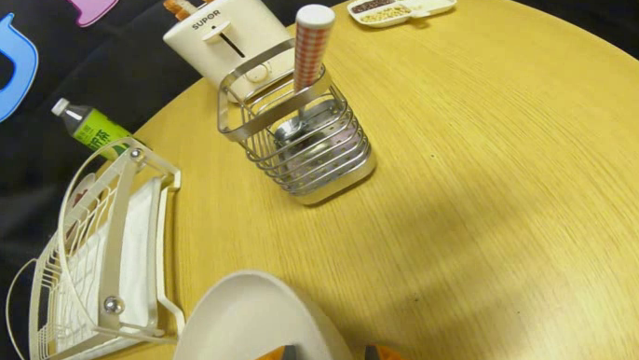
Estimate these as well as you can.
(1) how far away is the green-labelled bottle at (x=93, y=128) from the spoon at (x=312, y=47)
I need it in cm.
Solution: 45.2 cm
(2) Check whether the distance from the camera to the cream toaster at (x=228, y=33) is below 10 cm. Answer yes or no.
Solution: no
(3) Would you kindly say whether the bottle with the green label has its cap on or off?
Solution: The bottle has its white cap on.
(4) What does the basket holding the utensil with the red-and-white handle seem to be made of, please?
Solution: It seems to be made of silvery metal wire.
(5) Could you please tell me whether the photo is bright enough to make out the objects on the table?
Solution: Yes, the tabletop is well lit and the objects on it are easy to make out.
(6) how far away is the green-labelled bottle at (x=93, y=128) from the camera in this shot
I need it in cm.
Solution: 38.4 cm
